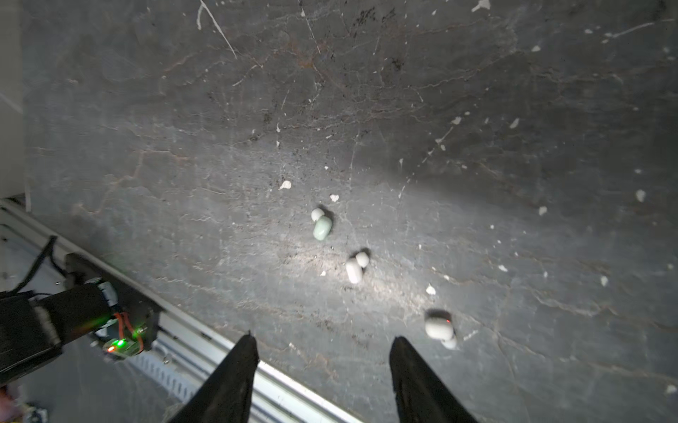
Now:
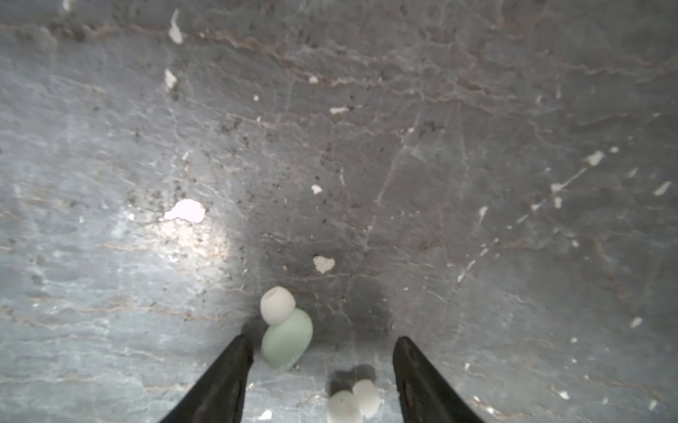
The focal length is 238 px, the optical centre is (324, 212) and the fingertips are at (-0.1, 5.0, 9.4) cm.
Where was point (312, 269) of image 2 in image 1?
[330, 200]
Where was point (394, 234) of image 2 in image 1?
[361, 180]
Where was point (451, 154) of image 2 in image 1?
[377, 140]
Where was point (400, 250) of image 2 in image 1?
[366, 187]
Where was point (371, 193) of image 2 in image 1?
[347, 164]
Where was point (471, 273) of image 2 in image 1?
[405, 192]
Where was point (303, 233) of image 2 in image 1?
[324, 186]
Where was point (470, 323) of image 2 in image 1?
[413, 220]
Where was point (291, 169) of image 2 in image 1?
[316, 162]
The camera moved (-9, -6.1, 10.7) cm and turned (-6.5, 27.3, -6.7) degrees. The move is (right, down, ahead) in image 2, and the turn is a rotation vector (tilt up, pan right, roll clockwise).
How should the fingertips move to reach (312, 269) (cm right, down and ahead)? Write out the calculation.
Same point in image 1: (330, 200)
Lens distortion: small
Corrected for the turn = (330, 200) rotated by (6.5, -27.3, 6.7) degrees = (211, 163)
Shift in y = 163 - 269 = -106 px
Pixels from centre = 163 - 212 = -49 px
Depth = (focal length · move down - pixels from centre · move ahead) / shift = (238 · (-6.1) - (-49) · 10.7) / (-106) = (-1451.8 - (-524.3)) / (-106) = -927.5 / (-106) = 8.8 cm
Right of the camera = (x - centre x) · depth / focal length = (312 - 324) · 8.8 / 238 = -0.4 cm
Down from the camera = (y - centre y) · depth / focal length = (269 - 212) · 8.8 / 238 = 2.1 cm
From the fingertips = (right, down, depth) - fingertips = (-0.4, 2.1, 8.8) - (-0.1, 5.0, 9.4) = (-0.3, -2.9, -0.6) cm
Would closing now pinch that exact spot? no
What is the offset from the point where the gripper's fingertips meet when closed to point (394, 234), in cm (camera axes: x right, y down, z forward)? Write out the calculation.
Same point in image 1: (361, 180)
Lens distortion: small
Corrected for the turn = (361, 180) rotated by (6.5, -27.3, 6.7) degrees = (250, 148)
Shift in x = 250 - 394 = -144 px
Pixels from centre = 250 - 324 = -74 px
Depth = (focal length · move right - pixels from centre · move ahead) / shift = (238 · (-9) - (-74) · 10.7) / (-144) = (-2142 - (-791.8)) / (-144) = -1350.2 / (-144) = 9.4 cm
Right of the camera = (x - centre x) · depth / focal length = (394 - 324) · 9.4 / 238 = 2.8 cm
Down from the camera = (y - centre y) · depth / focal length = (234 - 212) · 9.4 / 238 = 0.9 cm
From the fingertips = (right, down, depth) - fingertips = (2.8, 0.9, 9.4) - (-0.1, 5.0, 9.4) = (2.9, -4.1, 0.0) cm
Would closing now pinch that exact spot? no
